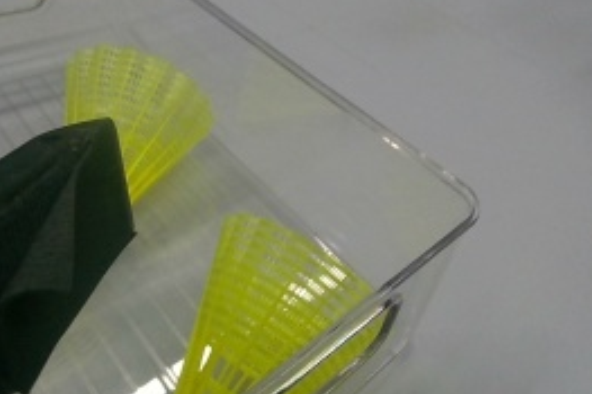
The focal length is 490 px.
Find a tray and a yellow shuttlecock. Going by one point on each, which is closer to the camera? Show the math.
Tray: at (32, 14), depth ≈ 26.6 cm
Yellow shuttlecock: at (127, 84), depth ≈ 20.2 cm
Compare the depths: 20.2 < 26.6
Closer to the camera: yellow shuttlecock
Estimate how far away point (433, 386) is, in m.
0.180
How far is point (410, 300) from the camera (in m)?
0.139
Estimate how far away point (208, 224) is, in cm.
21.8
